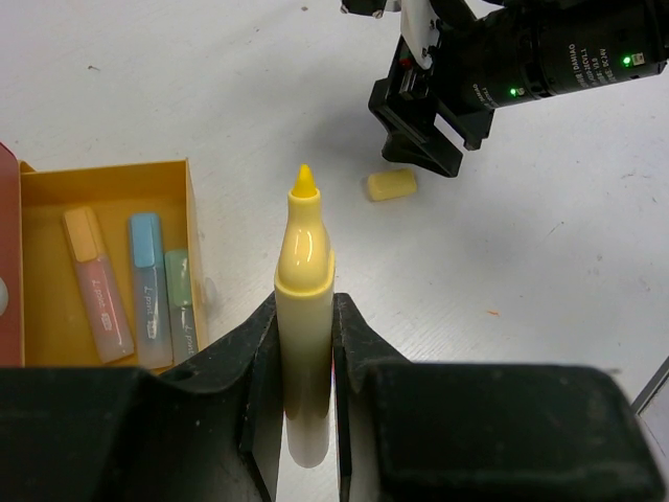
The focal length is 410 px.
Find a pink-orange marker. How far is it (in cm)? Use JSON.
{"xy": [97, 286], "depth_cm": 29.0}
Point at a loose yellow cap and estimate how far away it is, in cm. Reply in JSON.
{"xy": [392, 185], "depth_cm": 35.8}
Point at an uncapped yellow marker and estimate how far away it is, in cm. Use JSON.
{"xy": [304, 263], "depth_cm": 9.4}
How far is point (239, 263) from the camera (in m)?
0.332
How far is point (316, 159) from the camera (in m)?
0.367
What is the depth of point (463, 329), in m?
0.351
